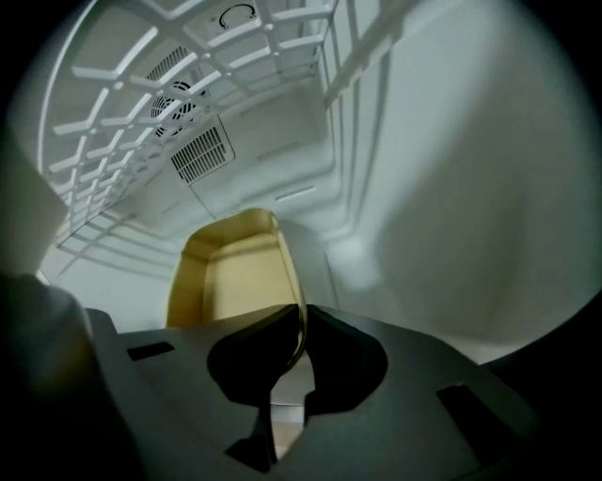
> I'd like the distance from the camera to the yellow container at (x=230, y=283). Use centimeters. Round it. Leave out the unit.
16
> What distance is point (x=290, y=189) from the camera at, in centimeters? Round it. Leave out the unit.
19
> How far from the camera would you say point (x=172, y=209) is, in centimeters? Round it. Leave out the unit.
20
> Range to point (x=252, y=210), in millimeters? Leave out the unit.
164
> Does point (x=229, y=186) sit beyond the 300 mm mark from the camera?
Nope
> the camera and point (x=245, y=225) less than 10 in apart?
Yep
